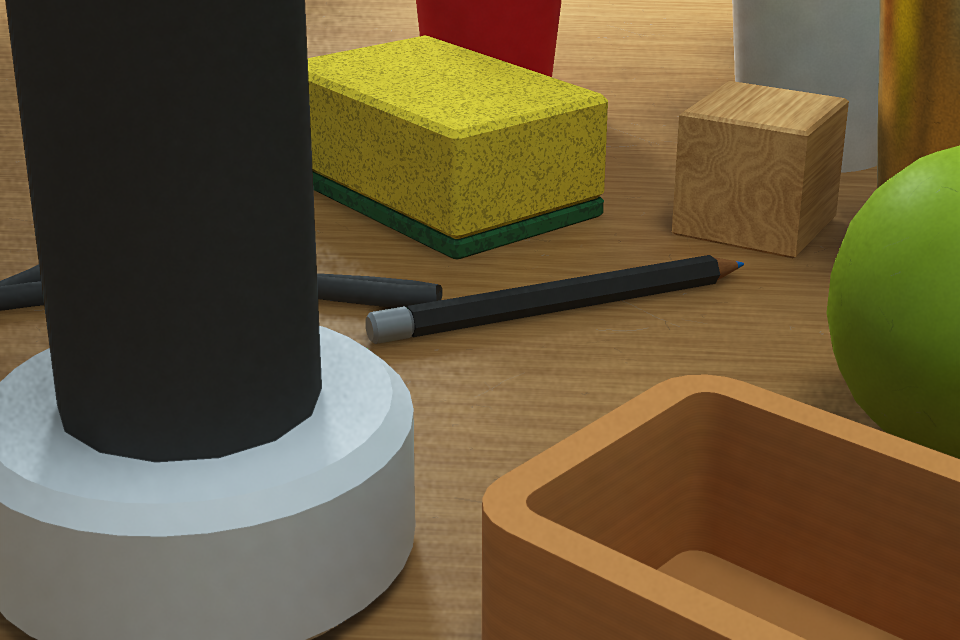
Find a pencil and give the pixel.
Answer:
(545, 298)

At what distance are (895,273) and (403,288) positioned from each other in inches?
5.77

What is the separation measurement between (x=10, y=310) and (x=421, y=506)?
0.497 ft

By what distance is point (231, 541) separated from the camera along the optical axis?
26.0 centimetres

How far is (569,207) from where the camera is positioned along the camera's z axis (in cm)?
46.9

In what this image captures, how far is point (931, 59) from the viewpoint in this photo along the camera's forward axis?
38.5cm

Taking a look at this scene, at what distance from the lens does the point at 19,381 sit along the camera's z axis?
299mm

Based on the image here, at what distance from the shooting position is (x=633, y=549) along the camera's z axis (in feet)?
0.944

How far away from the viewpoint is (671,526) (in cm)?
29.7

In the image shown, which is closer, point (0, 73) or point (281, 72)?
point (281, 72)

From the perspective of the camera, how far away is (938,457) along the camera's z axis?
0.266m

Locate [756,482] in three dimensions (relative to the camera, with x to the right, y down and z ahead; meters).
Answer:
(0.053, 0.031, 0.289)

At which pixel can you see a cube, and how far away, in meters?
(759, 167), 0.442 meters

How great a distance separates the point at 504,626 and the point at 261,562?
0.044m

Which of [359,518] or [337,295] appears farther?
[337,295]

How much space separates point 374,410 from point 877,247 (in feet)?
0.365

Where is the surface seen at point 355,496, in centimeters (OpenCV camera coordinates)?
(-2.2, 3.2, 27.2)

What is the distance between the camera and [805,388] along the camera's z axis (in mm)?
373

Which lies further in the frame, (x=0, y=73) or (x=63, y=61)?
(x=0, y=73)
